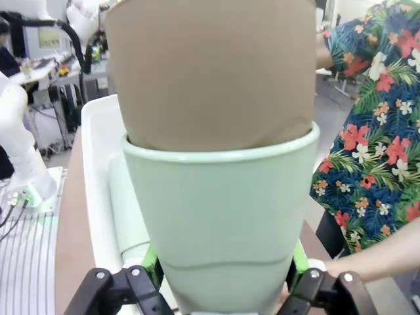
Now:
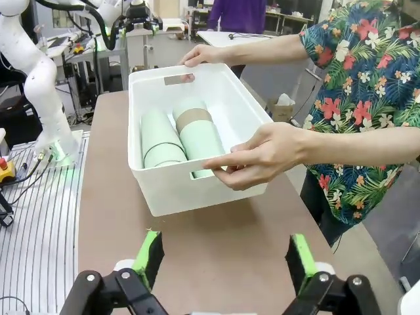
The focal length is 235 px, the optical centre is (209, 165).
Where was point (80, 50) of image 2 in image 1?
[65, 72]
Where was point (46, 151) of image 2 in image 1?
[20, 195]
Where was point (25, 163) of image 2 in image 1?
[0, 206]
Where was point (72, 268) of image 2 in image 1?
out of view
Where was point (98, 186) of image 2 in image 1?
[76, 252]
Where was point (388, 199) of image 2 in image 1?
hidden
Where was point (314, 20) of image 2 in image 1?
hidden
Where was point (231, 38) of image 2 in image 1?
hidden
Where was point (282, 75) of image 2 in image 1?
hidden
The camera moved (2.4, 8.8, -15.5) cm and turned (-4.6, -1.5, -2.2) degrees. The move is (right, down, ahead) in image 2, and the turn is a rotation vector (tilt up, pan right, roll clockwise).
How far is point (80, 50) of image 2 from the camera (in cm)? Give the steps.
Match in image 1: (65, 72)
Lens distortion: too large to triangulate
Depth by eye ≈ 194.4 cm
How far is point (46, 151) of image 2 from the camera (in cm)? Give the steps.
Match in image 1: (20, 195)
Lens distortion: too large to triangulate
Depth by eye ≈ 81.6 cm
